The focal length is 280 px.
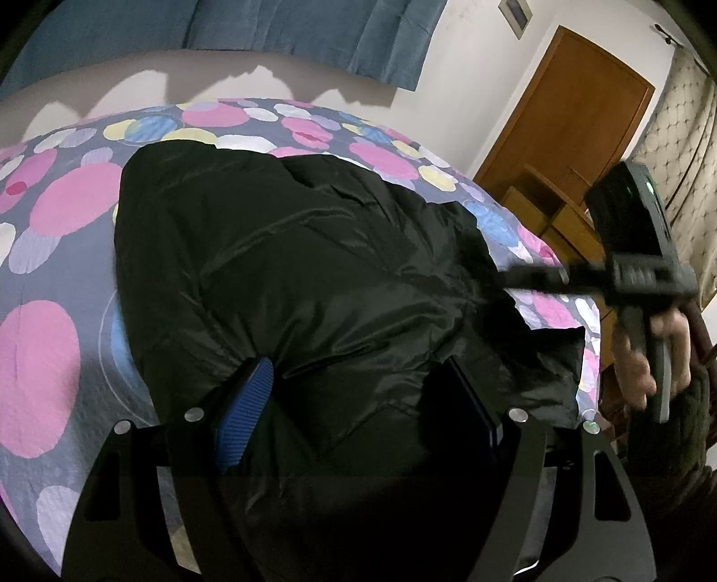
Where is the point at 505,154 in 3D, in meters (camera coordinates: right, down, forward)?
(1.183, -1.066, 1.762)

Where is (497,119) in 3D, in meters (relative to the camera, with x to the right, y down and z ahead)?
(1.101, -1.328, 1.646)

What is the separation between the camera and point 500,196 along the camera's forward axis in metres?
1.887

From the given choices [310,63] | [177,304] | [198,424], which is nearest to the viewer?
[198,424]

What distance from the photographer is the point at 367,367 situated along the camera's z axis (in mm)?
117

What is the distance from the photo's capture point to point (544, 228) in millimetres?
1332

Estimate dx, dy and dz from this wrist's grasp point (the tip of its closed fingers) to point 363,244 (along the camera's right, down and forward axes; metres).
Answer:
(0.005, -0.063, 0.041)

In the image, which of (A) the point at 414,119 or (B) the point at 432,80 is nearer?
(B) the point at 432,80

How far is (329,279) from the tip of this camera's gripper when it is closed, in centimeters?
4.2

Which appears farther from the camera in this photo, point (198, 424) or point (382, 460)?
point (382, 460)

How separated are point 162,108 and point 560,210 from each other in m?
1.838

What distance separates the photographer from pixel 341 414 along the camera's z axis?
0.331 feet

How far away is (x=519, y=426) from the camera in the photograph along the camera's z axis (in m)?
0.061

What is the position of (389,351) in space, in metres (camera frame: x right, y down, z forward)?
(0.015, 0.028, 0.123)

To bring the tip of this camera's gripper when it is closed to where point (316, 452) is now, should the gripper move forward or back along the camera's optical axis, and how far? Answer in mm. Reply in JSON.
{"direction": "back", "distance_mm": 39}

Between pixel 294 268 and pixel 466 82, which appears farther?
pixel 466 82

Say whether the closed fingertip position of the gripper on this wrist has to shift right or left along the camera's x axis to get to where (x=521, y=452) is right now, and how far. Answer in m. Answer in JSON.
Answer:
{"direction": "right", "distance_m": 0.042}

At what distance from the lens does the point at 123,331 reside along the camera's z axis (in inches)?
5.96

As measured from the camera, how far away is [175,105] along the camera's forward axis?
1.326 feet

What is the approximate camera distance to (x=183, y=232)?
14.2 centimetres

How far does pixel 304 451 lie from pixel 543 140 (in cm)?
233.8

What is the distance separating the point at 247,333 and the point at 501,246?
0.501 m

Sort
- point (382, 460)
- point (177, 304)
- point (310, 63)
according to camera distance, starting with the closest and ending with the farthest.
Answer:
point (382, 460) → point (177, 304) → point (310, 63)

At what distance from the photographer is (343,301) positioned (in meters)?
0.130

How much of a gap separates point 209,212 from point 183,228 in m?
0.020

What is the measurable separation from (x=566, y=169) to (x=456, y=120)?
0.940m

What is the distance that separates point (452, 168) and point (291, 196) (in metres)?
0.680
